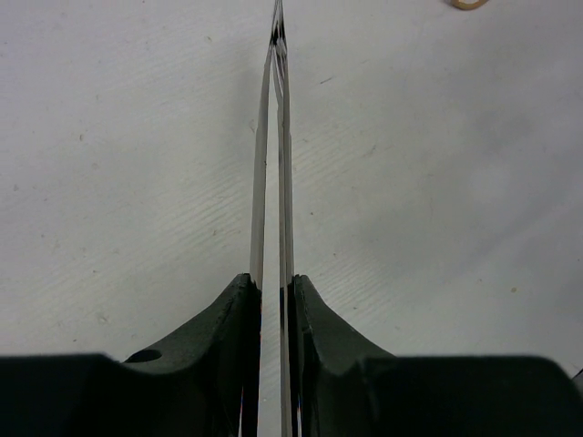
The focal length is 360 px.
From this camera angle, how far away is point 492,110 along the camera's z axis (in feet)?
0.89

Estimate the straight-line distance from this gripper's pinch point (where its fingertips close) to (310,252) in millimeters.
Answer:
81

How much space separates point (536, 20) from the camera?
0.29 m

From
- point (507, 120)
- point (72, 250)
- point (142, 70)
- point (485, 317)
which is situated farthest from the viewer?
point (507, 120)

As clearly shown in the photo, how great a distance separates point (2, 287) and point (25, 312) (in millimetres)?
19

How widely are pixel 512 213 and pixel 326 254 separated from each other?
14.9cm

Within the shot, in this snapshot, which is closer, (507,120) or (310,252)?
(310,252)

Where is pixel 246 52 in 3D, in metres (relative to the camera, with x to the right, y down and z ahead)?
(-0.034, -0.113, 0.237)

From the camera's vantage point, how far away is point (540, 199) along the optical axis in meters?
0.27

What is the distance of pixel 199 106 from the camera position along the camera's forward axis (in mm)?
225

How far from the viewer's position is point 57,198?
0.20 metres

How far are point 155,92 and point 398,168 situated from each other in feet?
0.55

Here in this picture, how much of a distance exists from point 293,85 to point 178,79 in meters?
0.07

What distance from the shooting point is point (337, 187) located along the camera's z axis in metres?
0.24

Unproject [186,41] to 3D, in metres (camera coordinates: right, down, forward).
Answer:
(-0.072, -0.117, 0.229)

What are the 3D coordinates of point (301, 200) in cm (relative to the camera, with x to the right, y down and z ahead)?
(0.2, -1.3, 23.1)

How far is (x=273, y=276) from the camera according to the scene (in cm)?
21.9

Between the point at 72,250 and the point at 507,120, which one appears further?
the point at 507,120

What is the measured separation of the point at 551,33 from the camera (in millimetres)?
295

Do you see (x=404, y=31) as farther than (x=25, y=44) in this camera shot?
Yes

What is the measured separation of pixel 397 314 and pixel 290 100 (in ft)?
0.52

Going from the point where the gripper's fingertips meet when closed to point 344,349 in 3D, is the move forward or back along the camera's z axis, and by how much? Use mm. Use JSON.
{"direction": "back", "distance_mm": 73}

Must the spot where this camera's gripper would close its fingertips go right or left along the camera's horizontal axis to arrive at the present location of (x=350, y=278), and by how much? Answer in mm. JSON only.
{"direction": "right", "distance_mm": 43}

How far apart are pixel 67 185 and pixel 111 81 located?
0.226 feet

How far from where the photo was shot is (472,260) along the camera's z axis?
0.823 ft

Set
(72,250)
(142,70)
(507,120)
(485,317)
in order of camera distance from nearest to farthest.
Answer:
(72,250) < (142,70) < (485,317) < (507,120)

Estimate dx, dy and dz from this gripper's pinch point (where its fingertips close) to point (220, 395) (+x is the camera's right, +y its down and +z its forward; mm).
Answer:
(-10, 18, -63)
